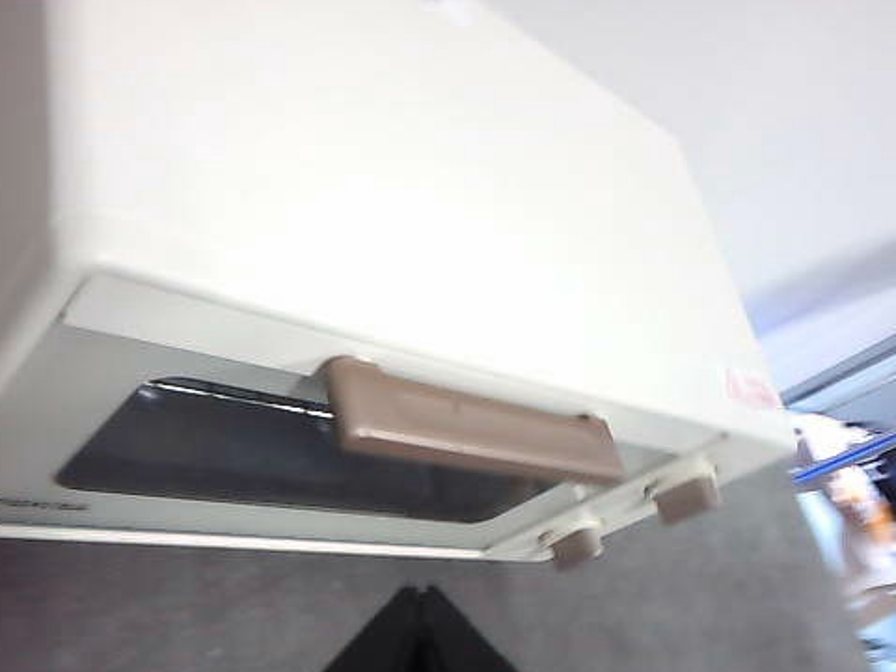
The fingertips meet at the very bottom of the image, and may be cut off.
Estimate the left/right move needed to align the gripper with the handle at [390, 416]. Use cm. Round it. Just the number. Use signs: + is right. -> -1
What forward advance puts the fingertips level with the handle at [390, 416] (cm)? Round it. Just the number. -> 13
